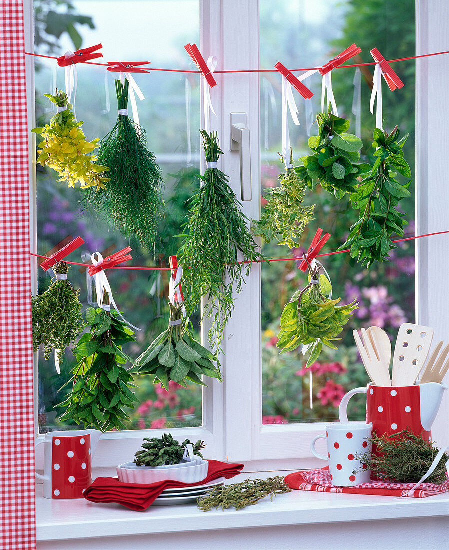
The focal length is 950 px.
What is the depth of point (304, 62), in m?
1.707
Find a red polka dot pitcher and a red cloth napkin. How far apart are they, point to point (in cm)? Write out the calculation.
Red polka dot pitcher: at (399, 407), depth ≈ 151.8 cm
Red cloth napkin: at (152, 490), depth ≈ 142.3 cm
Difference across the image ≈ 40.5 cm
Depth difference = 151.8 - 142.3 = 9.5 cm
Distance = √(difference across the image² + depth difference²) = √(40.5² + 9.5²) = 41.6 cm
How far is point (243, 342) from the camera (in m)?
1.657
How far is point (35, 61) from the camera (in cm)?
162.0
